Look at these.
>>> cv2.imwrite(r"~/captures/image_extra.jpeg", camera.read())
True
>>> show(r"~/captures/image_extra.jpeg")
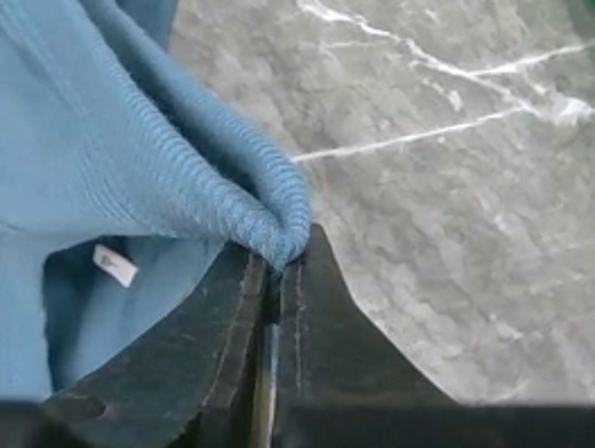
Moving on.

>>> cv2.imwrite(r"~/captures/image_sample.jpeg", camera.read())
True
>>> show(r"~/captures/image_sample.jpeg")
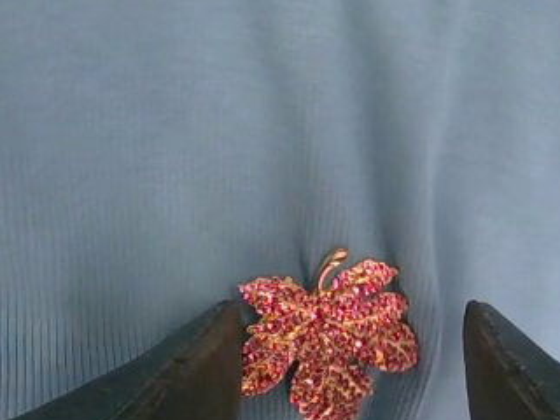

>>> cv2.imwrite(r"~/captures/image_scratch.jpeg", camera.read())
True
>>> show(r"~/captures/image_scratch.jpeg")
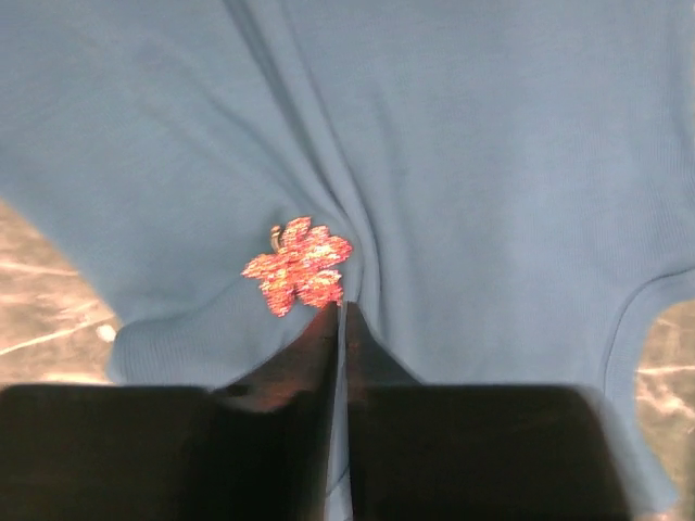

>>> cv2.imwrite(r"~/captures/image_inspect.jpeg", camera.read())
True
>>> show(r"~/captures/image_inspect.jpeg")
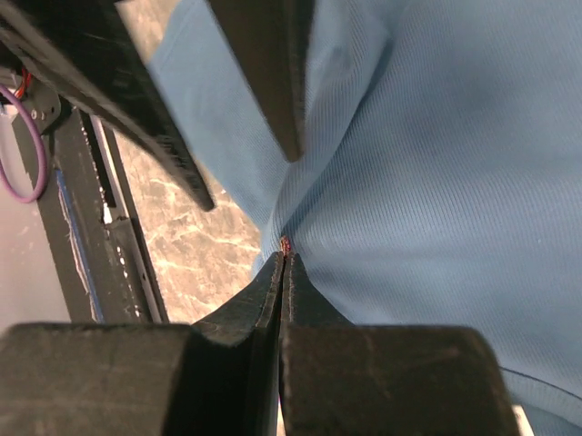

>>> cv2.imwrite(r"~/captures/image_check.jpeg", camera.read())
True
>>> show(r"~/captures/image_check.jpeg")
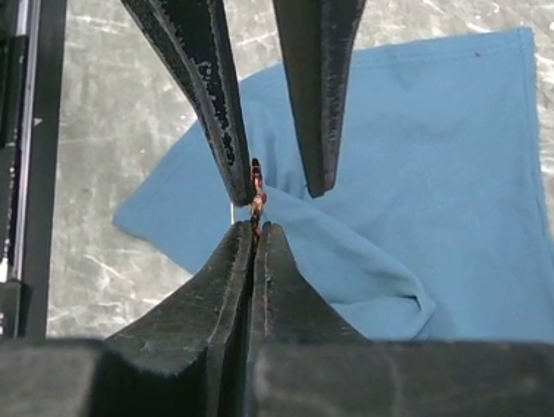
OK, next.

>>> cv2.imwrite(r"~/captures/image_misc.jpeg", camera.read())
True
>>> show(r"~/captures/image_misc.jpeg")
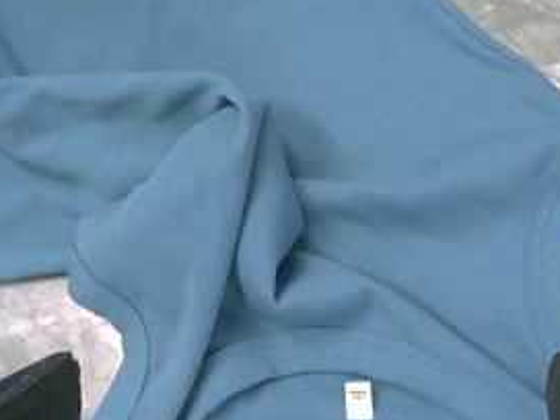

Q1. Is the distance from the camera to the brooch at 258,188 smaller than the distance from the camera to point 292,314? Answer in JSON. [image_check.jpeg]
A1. {"estimate": false}

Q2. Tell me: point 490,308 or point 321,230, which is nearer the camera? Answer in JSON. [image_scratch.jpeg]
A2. {"estimate": "point 321,230"}

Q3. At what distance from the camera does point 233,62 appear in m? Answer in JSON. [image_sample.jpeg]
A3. {"estimate_m": 0.138}

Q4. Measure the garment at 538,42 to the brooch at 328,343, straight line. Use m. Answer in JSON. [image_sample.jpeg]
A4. {"estimate_m": 0.082}

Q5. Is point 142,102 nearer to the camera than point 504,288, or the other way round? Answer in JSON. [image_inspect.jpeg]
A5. {"estimate": "point 142,102"}

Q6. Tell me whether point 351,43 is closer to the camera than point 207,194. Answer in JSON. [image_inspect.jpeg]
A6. {"estimate": false}

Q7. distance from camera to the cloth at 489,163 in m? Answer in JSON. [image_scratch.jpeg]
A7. {"estimate_m": 0.193}

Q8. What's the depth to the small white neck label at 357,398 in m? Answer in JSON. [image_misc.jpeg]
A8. {"estimate_m": 0.337}

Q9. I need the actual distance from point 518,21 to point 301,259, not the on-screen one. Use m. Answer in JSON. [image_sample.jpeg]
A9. {"estimate_m": 0.070}

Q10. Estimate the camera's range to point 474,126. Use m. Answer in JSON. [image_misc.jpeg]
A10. {"estimate_m": 0.349}

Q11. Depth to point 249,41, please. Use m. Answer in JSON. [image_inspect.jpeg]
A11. {"estimate_m": 0.131}

